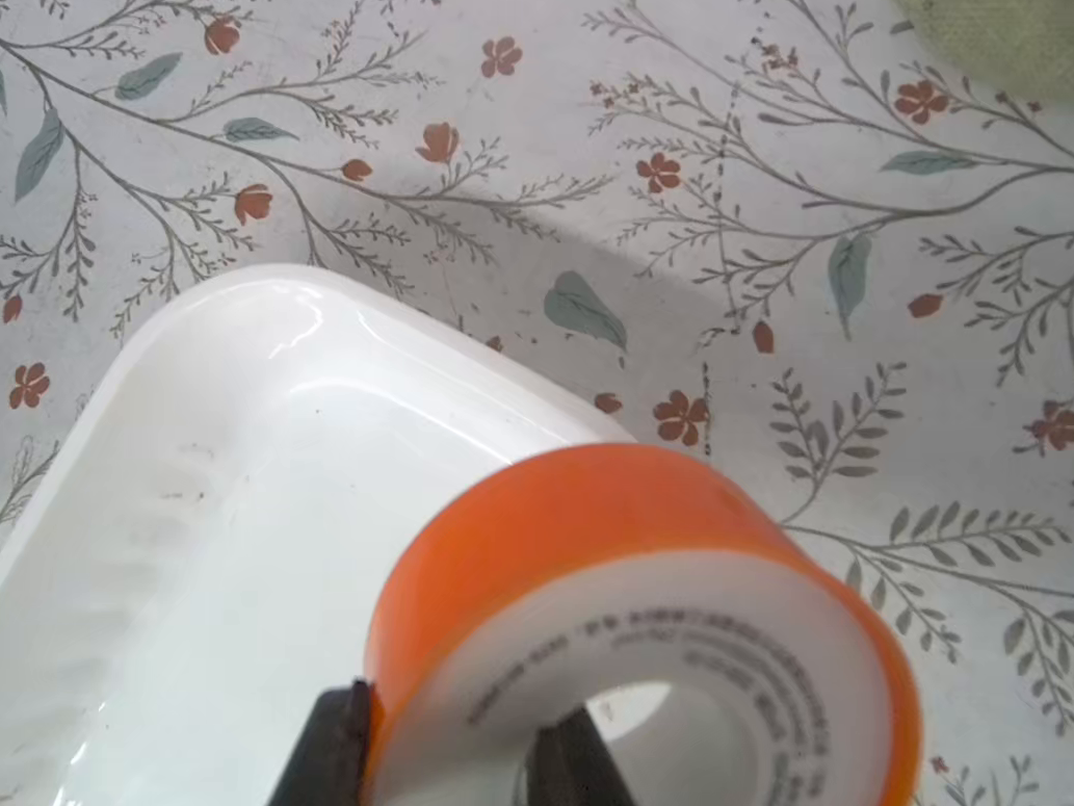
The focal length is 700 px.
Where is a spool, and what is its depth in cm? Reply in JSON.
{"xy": [605, 581], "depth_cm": 7.8}
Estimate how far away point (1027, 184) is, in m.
0.231
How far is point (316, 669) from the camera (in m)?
0.224
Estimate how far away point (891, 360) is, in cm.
22.3
